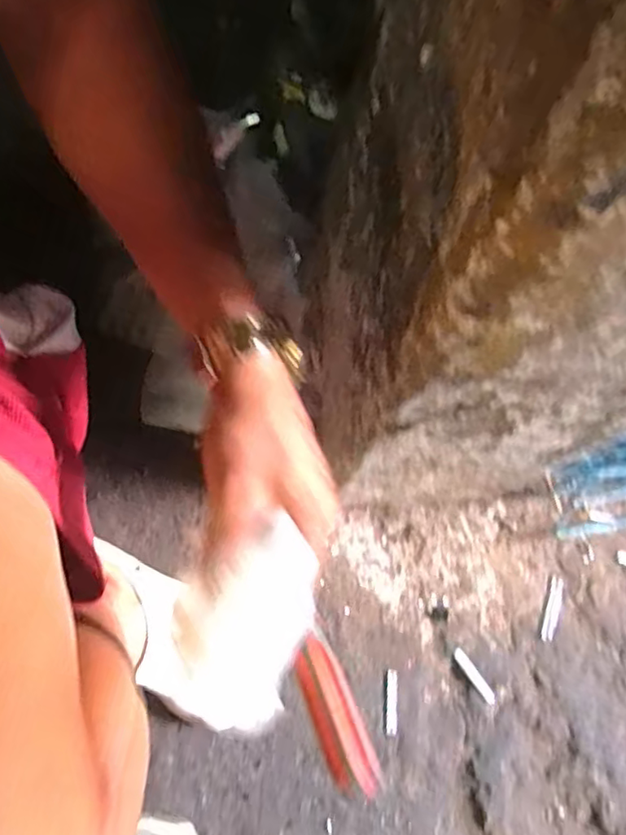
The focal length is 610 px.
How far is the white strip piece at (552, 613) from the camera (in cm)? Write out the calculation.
Edges: (559, 577), (545, 642)
Real size ≈ 7.2 cm
Size in the image = √((559 - 545)² + (642 - 577)²) = 66 px
Distance = focal length × real size / size in the image = 610 × 7.2 / 66 = 66.5 cm
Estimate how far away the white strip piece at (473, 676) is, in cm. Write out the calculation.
Edges: (453, 650), (495, 704)
Real size ≈ 7.4 cm
Size in the image = √((495 - 453)² + (704 - 650)²) = 68 px
Distance = focal length × real size / size in the image = 610 × 7.4 / 68 = 66.4 cm
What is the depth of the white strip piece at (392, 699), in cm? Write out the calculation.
Edges: (391, 668), (390, 736)
Real size ≈ 7.3 cm
Size in the image = √((391 - 390)² + (736 - 668)²) = 68 px
Distance = focal length × real size / size in the image = 610 × 7.3 / 68 = 65.5 cm
